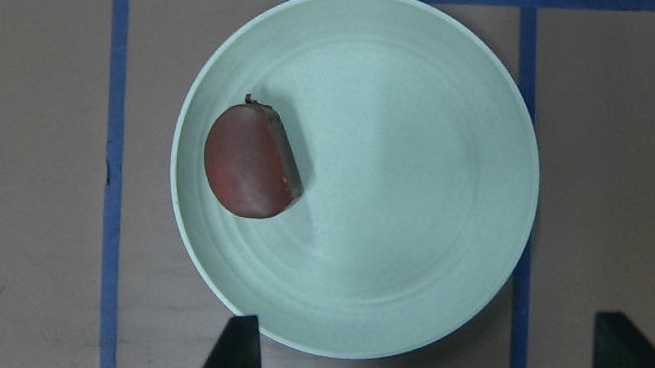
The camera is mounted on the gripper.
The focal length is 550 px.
claw tip to the pale green plate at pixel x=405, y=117 distance = 0.171 metres
